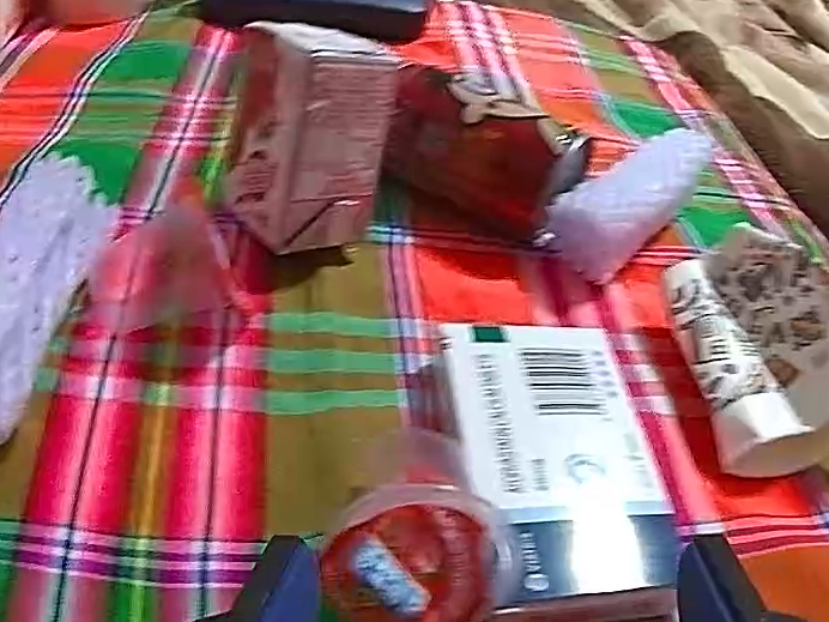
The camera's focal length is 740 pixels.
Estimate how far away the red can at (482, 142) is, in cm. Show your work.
Actual span ≈ 5.3 cm
Opposite edges: (448, 206), (511, 91)
Span in pixels = √((511 - 448)² + (206 - 91)²) = 131 px
Depth = focal length × actual span / span in pixels = 740 × 5.3 / 131 = 29.9 cm
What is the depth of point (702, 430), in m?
0.25
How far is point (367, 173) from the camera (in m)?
0.24
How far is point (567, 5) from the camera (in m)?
0.66
